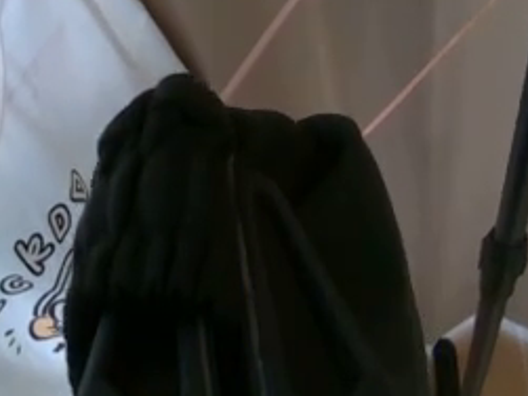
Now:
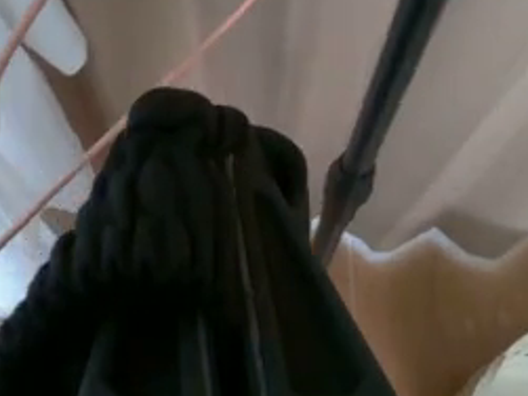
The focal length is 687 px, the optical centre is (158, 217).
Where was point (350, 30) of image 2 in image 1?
[492, 119]
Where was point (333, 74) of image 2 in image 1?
[480, 162]
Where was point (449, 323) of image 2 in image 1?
out of view
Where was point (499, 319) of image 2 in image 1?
out of view
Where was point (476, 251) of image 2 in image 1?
out of view
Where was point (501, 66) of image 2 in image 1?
out of view
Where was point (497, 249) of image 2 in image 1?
out of view
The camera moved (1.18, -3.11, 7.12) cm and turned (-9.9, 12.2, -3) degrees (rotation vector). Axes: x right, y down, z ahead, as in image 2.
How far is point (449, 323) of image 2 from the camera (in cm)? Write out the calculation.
Same point in image 1: out of view, so can't triangulate
Depth ≈ 126.0 cm
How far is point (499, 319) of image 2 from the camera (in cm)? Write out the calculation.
Same point in image 1: out of view, so can't triangulate
Depth ≈ 125.4 cm
